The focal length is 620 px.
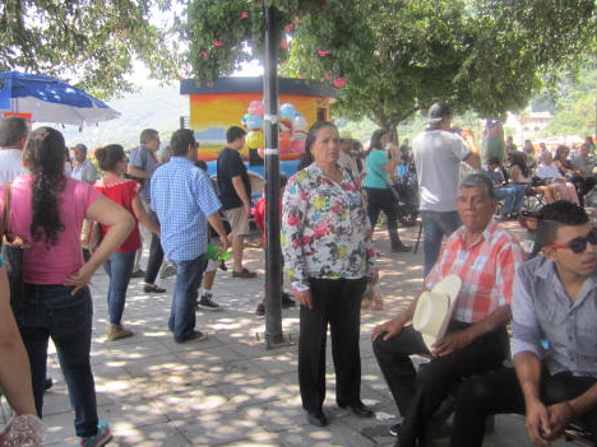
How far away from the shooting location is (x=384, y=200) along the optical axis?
31.1ft

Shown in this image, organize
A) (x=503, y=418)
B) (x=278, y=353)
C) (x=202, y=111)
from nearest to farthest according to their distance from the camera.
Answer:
(x=503, y=418) < (x=278, y=353) < (x=202, y=111)

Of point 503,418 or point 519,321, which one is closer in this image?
point 519,321

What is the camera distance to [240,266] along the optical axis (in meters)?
8.22

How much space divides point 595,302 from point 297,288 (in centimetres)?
166

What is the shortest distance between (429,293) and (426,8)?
1512 centimetres

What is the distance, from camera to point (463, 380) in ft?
11.3

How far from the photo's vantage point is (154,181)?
18.3 feet

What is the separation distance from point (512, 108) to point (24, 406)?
21722 mm

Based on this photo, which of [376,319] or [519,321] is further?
[376,319]

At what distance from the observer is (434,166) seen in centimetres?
631

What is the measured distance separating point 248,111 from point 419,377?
952cm

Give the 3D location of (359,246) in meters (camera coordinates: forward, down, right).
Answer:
(3.93, 0.14, 0.38)

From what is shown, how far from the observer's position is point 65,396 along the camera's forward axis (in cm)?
449

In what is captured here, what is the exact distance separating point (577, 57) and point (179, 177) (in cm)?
546

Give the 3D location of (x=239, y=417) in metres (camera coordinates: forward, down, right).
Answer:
(4.09, 1.26, -0.39)

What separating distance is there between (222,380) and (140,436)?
99 centimetres

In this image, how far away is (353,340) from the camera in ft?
13.4

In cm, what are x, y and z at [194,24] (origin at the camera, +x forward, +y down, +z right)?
(492, -158, -83)

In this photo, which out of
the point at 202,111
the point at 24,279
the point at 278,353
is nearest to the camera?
the point at 24,279

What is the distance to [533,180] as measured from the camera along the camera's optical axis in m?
13.6

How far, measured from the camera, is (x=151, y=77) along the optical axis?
19.3m

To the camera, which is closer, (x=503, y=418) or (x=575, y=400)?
(x=575, y=400)
